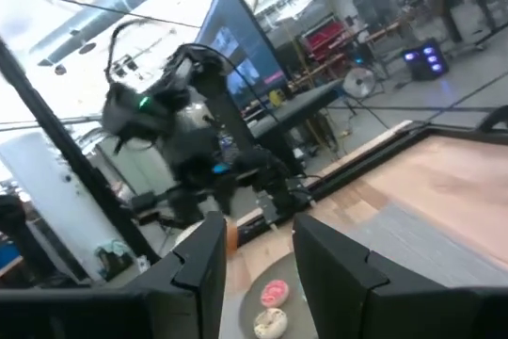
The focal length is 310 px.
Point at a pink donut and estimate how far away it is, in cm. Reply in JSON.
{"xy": [274, 295], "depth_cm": 47.0}
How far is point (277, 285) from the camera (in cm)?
48.8
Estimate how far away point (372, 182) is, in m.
0.66
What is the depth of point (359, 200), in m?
0.62
